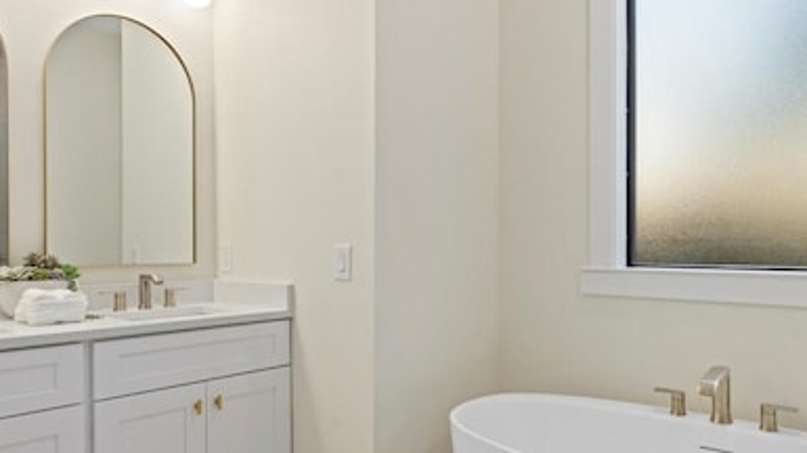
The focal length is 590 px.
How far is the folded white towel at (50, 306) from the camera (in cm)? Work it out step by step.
Edge pixels: (15, 307), (87, 307)
True span ≈ 23.4 cm
Span in the image = 87 − 15 = 72 px
Depth = focal length × true span / span in the image = 590 × 23.4 / 72 = 191.8 cm
